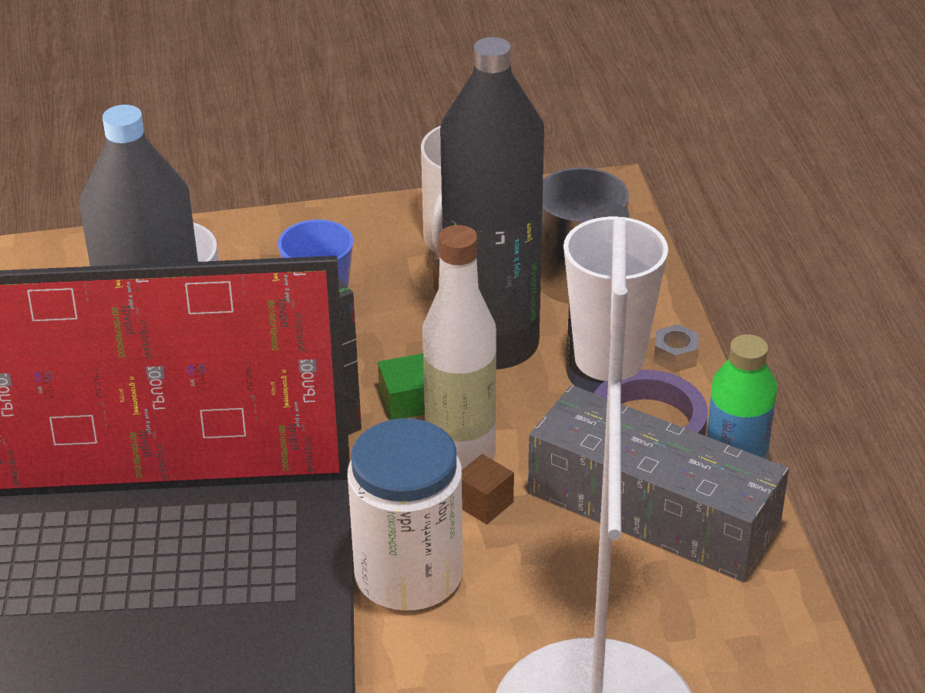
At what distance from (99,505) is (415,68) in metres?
2.105

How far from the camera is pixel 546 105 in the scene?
3.409 m

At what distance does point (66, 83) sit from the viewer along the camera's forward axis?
3.484 meters

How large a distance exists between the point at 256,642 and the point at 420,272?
0.491 metres

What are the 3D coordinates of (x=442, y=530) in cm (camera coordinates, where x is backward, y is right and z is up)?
(-139.9, -1.6, -14.0)

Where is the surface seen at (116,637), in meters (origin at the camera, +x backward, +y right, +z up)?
(-1.415, -0.266, -0.224)

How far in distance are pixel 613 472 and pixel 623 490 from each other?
0.453 metres

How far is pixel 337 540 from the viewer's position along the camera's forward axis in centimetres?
149.2

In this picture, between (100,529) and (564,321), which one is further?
(564,321)

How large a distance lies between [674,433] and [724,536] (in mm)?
100

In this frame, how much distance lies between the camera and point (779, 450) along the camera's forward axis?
8.838 feet

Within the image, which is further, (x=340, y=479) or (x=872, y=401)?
(x=872, y=401)

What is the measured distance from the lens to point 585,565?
4.871ft

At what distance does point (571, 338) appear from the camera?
1.626 meters

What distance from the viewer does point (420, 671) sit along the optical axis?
140.3cm

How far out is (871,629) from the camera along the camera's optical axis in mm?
2430

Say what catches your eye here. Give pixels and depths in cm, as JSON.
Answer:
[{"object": "bottle", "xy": [498, 194], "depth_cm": 154.6}]

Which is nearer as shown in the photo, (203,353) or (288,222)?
(203,353)
